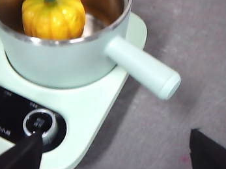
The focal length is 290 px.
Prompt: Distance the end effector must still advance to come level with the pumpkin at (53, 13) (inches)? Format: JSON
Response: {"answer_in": 9.7}

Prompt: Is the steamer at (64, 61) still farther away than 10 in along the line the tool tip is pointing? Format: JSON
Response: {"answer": false}

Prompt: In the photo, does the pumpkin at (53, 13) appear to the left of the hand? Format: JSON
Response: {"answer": true}

